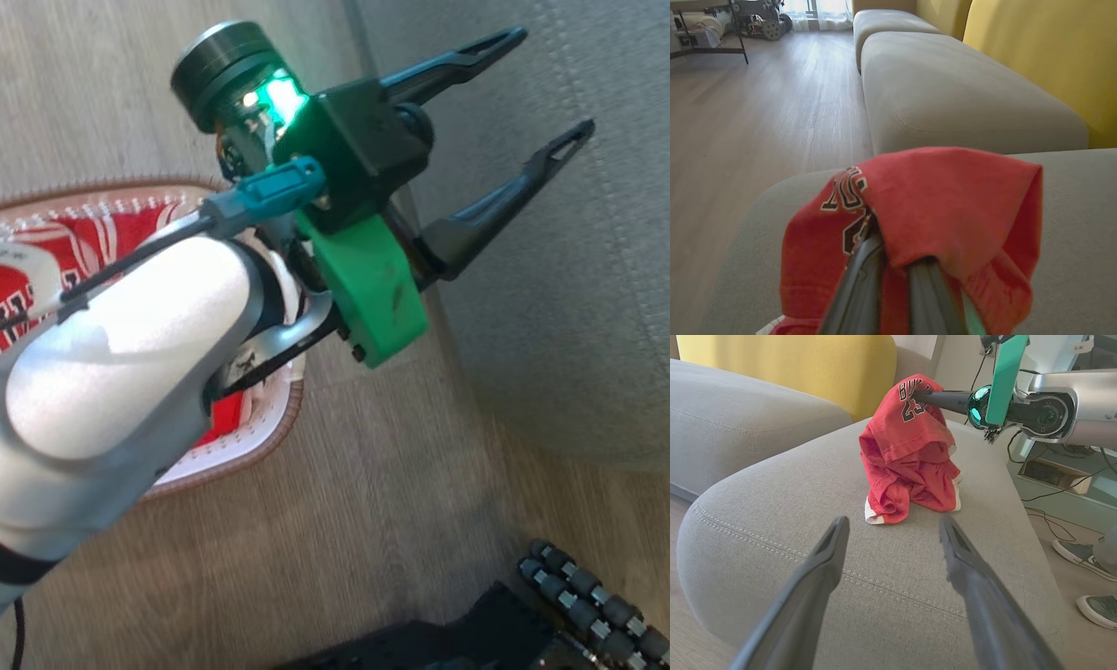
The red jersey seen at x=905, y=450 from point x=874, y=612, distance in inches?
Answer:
7.4
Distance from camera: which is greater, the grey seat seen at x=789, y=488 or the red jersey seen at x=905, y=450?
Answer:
grey seat
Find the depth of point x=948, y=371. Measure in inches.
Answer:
50.7
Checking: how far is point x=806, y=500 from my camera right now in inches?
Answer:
12.4
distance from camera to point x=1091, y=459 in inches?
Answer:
46.7
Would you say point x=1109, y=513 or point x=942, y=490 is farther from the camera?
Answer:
point x=1109, y=513
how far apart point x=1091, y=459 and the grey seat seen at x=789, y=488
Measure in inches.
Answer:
59.6
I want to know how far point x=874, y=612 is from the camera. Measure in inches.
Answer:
9.6
